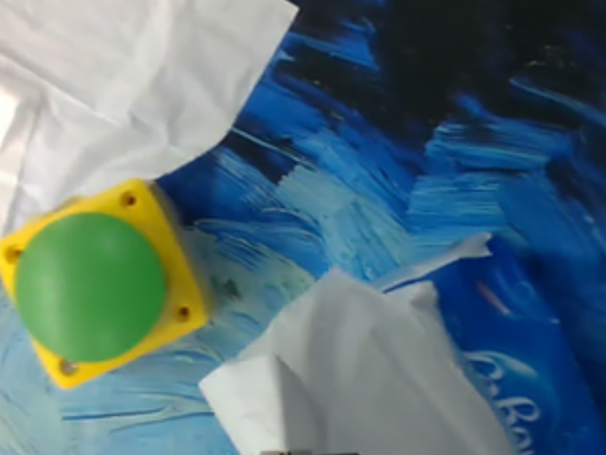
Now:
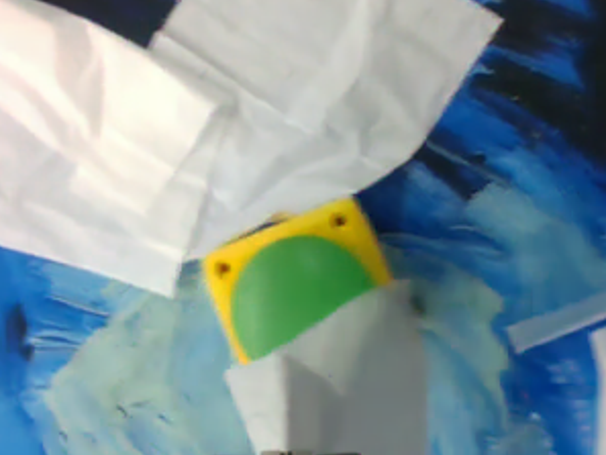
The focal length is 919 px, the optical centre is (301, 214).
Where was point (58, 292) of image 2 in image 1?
out of view
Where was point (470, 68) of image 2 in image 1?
[272, 55]
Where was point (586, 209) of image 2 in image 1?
[389, 185]
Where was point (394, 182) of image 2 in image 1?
[203, 168]
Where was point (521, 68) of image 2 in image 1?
[320, 53]
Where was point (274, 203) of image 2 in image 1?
[78, 192]
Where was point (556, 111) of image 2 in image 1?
[355, 92]
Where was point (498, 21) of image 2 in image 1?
[295, 9]
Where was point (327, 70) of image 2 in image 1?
[132, 62]
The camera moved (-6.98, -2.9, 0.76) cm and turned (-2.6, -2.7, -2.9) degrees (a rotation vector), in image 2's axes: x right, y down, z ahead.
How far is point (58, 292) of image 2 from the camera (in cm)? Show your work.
Same point in image 1: out of view, so can't triangulate
Depth ≈ 45.5 cm
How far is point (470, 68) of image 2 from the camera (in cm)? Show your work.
Same point in image 1: (272, 55)
Lens distortion: small
Without the rotation = (272, 55) rotated by (2.6, 2.7, 2.9) degrees = (324, 12)
Disparity in x = 324 − 470 = -146 px
Pixels from centre = 324 − 301 = 23 px
Depth = (focal length × move right − pixels from centre × move ahead) ÷ disparity = (919 × (-6.98) − 23 × 0.76) ÷ (-146) = (-6414.62 − 17.48) ÷ (-146) = -6432.1 ÷ (-146) = 44.1 cm
